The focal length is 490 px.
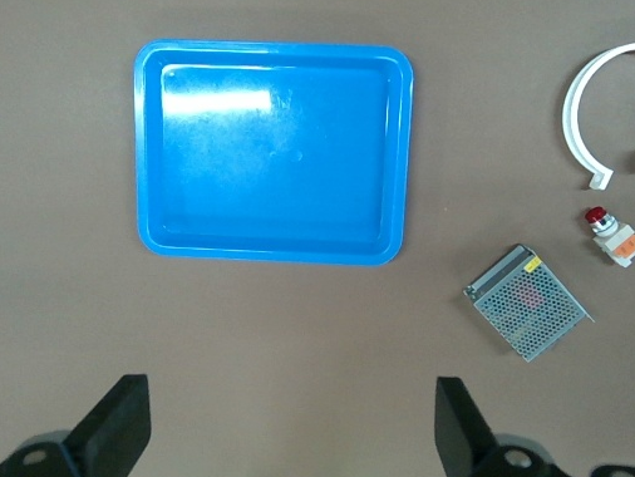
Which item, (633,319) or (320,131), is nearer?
(320,131)

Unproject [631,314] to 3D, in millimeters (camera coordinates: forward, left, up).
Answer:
(652, -425, -102)

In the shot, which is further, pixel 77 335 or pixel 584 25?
pixel 77 335

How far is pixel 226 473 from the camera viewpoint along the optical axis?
725mm

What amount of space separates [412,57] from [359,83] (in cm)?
7.2

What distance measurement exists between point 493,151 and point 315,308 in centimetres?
31.0

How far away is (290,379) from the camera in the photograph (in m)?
0.688

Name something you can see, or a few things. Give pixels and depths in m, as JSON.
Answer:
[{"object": "blue tray", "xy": [146, 152], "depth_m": 0.599}]

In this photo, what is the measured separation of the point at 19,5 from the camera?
1.938 ft

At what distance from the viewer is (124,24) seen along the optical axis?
59.2 cm

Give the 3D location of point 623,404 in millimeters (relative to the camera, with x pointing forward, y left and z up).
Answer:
(680, -428, -233)

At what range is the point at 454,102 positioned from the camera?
1.965 ft

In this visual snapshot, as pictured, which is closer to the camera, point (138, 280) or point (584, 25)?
point (584, 25)

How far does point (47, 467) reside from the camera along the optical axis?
0.103 meters

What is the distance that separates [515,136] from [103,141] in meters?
0.526

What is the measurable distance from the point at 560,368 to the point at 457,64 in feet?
1.424

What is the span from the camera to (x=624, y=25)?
572 millimetres

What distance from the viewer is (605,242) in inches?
23.77
